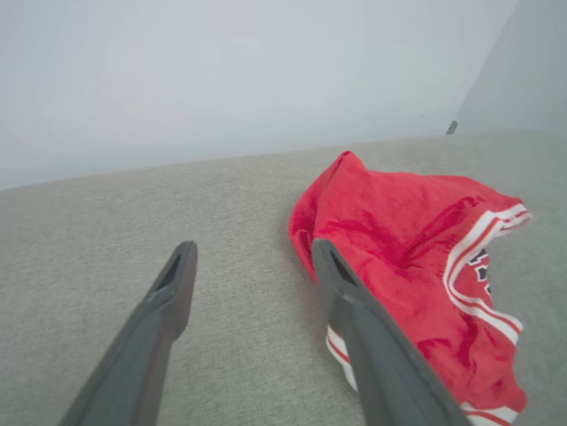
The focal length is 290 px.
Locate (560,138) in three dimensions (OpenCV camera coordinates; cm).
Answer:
(46.0, -12.4, 49.6)

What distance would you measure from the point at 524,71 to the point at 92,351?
0.988 metres

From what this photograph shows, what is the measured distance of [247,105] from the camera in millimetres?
491

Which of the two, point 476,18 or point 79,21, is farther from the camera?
point 476,18

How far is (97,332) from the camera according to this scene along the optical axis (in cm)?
22.2

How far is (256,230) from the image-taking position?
30.5 cm

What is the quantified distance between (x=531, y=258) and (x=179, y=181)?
0.393 meters

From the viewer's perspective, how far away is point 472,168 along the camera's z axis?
1.341ft

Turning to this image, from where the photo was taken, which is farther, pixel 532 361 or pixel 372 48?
pixel 372 48

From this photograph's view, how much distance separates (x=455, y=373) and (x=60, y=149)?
54.6 centimetres

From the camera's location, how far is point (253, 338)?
0.761ft

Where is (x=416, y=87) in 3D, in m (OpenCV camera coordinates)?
(0.273, -0.258, 0.609)

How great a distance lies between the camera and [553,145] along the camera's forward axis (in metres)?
0.476

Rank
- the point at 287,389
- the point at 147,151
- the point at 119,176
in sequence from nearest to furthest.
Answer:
the point at 287,389 < the point at 119,176 < the point at 147,151

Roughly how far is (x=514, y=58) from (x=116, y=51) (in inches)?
32.13

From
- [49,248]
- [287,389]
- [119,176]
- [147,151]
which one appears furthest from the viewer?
[147,151]

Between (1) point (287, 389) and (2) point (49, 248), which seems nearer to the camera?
(1) point (287, 389)

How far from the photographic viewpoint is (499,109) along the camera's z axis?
2.526 ft

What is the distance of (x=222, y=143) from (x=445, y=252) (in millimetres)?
402

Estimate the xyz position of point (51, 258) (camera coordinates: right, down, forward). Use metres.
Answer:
(-0.232, 0.046, 0.267)

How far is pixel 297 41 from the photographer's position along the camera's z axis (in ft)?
1.486

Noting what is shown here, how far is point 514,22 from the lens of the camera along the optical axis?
592mm

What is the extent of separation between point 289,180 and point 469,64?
0.537 m
